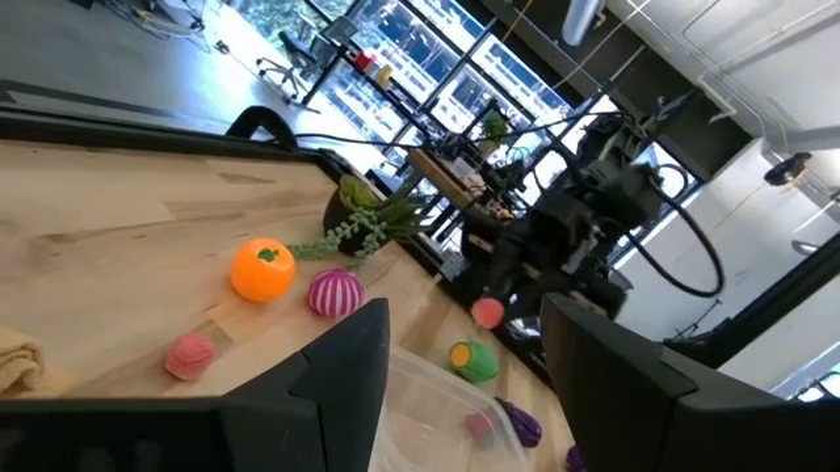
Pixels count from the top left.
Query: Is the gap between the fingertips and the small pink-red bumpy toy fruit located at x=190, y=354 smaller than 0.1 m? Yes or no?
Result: No.
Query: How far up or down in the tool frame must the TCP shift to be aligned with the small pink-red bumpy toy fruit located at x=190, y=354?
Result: 0.101 m down.
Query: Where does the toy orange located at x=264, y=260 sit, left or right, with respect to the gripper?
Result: Left.
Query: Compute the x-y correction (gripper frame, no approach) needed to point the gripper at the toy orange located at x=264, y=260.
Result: 0.142 m to the left, then 0.079 m down.
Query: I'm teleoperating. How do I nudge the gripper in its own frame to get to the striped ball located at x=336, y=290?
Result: 0.095 m to the left, then 0.130 m down, then 0.273 m forward.
